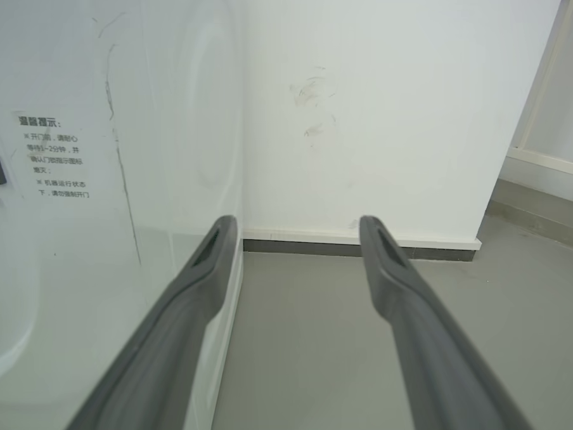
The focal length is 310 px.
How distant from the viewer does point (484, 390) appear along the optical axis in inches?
2.22

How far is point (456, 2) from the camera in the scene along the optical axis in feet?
2.149

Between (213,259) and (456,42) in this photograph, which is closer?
(213,259)

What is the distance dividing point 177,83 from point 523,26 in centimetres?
81.1

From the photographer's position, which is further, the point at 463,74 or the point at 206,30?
the point at 463,74

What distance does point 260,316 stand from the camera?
74.4cm

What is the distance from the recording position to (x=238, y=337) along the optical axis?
693 mm

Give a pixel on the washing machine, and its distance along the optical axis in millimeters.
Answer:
(78, 267), 213 millimeters

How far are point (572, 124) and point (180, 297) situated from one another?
63.40 inches

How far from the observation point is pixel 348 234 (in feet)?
3.036

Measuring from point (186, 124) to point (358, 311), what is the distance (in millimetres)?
631

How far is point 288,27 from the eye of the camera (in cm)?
69.7

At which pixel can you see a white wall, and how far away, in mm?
(383, 109), 768 mm

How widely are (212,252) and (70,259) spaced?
0.168 meters

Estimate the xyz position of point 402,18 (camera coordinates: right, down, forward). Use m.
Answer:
(0.258, -0.439, 0.676)

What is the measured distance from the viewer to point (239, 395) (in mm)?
575

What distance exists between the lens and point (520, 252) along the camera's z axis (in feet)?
3.332

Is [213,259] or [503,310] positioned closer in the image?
[213,259]

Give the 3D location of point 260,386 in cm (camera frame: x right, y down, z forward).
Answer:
(-4.9, 32.2, 59.0)
